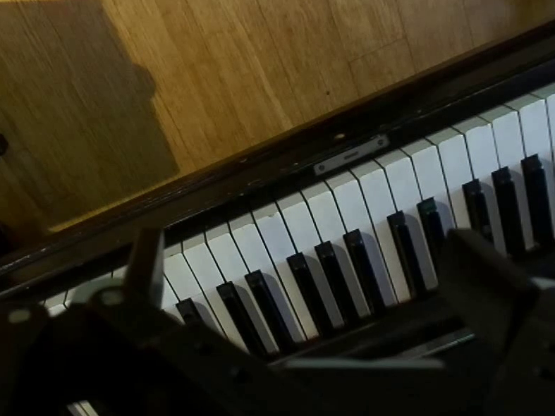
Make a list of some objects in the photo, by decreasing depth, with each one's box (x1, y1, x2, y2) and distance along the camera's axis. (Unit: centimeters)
- black object: [245, 271, 295, 352], 48.0 cm
- black object: [315, 241, 360, 326], 47.9 cm
- black object: [216, 281, 267, 358], 47.6 cm
- black object: [343, 229, 386, 314], 47.3 cm
- black object: [287, 253, 334, 335], 46.9 cm
- black object: [387, 212, 427, 298], 46.4 cm
- black object: [463, 179, 494, 243], 45.7 cm
- black object: [492, 166, 526, 257], 45.2 cm
- black object: [521, 154, 554, 247], 45.1 cm

